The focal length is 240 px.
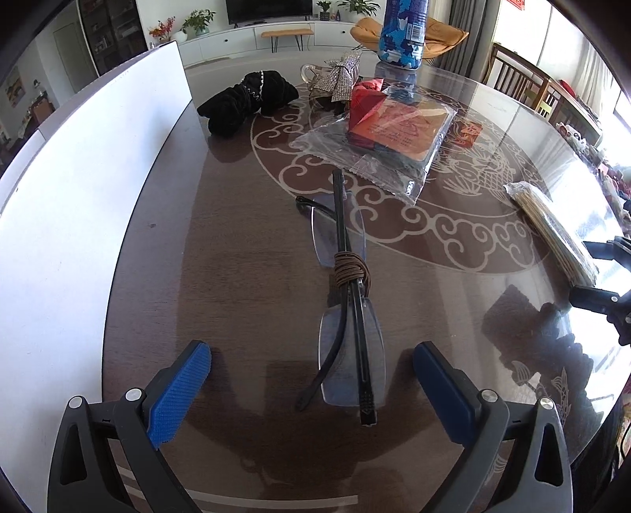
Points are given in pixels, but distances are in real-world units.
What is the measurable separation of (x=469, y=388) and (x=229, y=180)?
0.617 ft

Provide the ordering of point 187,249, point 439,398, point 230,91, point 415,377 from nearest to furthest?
point 439,398
point 415,377
point 187,249
point 230,91

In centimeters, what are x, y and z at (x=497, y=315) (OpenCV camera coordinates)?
(12.0, 2.7, 11.9)

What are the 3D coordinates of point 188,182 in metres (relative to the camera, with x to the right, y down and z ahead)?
(-0.096, -0.073, 0.166)

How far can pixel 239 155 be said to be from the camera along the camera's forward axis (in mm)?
178

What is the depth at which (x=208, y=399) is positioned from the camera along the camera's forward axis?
103 millimetres

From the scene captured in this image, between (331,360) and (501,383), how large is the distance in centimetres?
11.0

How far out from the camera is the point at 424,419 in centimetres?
9.7

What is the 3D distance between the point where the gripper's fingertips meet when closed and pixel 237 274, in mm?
52

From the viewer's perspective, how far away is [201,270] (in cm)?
13.3

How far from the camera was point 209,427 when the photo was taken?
9.7 centimetres

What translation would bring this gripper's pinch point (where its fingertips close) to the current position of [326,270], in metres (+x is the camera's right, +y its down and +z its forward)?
(0.010, -0.037, 0.002)

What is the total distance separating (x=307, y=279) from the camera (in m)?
0.131

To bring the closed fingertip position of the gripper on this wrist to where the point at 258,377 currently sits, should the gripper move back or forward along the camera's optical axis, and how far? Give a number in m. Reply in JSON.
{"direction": "back", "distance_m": 0.021}

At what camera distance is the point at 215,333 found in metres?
0.118

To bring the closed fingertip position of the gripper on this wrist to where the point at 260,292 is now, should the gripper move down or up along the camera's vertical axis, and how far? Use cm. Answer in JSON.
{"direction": "up", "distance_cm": 2.5}

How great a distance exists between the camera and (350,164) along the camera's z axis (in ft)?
0.549

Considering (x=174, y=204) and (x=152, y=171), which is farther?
(x=152, y=171)

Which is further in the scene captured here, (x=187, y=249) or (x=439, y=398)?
(x=187, y=249)

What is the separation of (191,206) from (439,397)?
18.4 centimetres

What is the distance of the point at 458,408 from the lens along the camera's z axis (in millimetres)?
63

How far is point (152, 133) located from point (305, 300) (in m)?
0.216

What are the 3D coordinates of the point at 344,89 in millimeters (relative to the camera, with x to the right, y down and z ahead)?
(33, -170, 176)

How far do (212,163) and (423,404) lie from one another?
22.1 cm

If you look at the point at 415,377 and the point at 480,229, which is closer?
the point at 415,377

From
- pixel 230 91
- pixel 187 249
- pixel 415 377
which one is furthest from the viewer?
pixel 230 91

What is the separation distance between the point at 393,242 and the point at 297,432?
0.386 ft
